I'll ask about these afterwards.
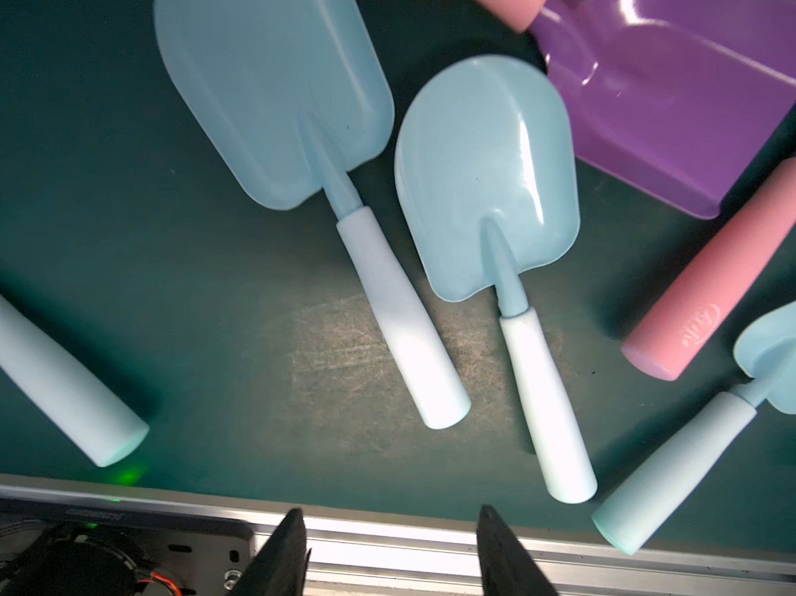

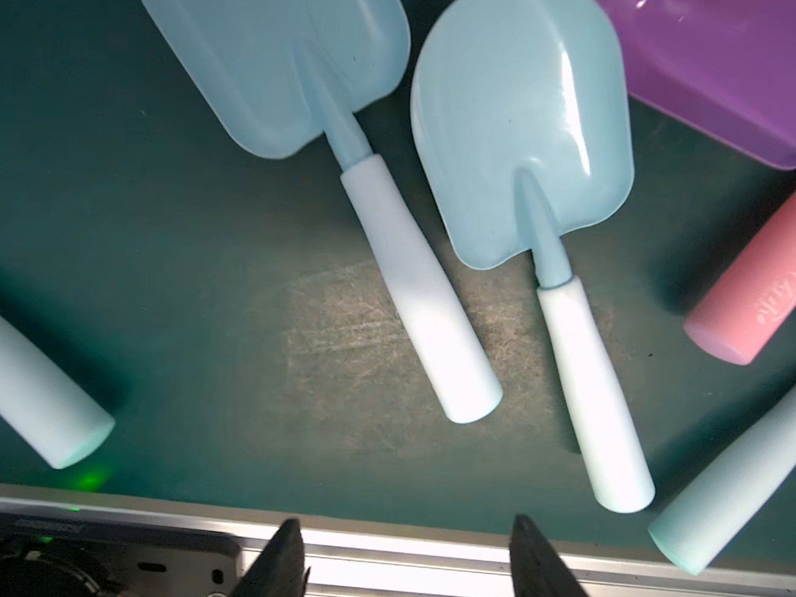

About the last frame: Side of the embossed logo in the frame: right.
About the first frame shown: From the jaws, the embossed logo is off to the right as seen in the photo.
